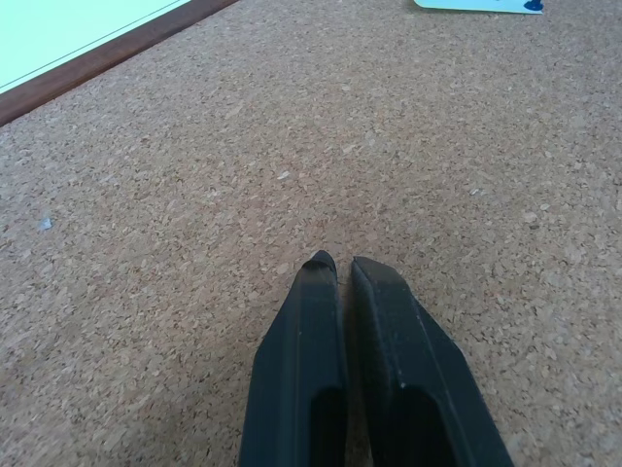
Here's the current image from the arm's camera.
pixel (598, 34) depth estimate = 17 centimeters.
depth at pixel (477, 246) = 11 centimeters.
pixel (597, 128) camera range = 13 centimeters.
